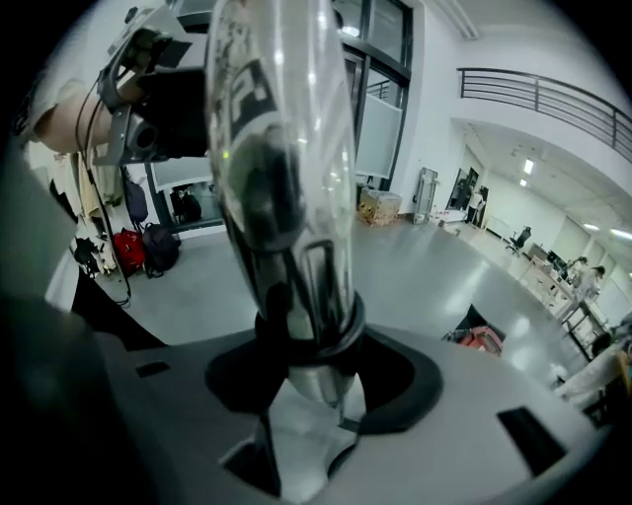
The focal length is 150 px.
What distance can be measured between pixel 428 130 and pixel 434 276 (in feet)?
8.36

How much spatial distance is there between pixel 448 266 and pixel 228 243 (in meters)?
2.73

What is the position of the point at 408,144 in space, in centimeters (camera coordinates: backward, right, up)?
(-199.1, 147.7, 179.8)

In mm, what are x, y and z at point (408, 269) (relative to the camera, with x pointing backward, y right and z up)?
(-1468, 942, -207)

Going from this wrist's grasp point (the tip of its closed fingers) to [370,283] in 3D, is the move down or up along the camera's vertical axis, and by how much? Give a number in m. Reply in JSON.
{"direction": "down", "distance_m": 0.237}

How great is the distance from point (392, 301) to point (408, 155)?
242.6 cm

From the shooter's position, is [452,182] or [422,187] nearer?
[422,187]

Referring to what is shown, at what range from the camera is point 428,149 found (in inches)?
83.05

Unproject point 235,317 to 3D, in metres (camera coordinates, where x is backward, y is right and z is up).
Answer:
(-0.852, -0.560, -0.437)

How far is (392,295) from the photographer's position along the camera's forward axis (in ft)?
3.81

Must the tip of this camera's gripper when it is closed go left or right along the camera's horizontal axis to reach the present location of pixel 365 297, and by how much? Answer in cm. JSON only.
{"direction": "right", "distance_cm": 36.2}

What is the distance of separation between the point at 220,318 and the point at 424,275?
1.87 metres

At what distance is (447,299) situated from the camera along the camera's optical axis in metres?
1.14

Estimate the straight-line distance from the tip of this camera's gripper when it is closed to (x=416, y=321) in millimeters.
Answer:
1215

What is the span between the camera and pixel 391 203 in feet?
7.20

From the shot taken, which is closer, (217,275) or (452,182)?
(217,275)

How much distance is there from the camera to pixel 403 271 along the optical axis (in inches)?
56.47

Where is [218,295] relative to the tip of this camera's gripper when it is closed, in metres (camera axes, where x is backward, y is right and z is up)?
(-0.859, -0.759, -0.284)

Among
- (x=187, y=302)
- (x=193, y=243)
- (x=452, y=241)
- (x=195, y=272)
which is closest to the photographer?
(x=187, y=302)

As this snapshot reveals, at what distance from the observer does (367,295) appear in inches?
44.88

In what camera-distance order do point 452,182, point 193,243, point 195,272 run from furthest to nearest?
1. point 452,182
2. point 193,243
3. point 195,272

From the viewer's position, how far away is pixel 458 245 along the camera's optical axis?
2.23 m

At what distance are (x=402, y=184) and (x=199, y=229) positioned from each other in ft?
10.57

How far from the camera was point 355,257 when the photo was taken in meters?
1.55

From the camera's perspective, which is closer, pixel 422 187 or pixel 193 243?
pixel 193 243

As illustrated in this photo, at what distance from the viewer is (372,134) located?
6.379 feet

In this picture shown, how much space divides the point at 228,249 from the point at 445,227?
14.739 feet
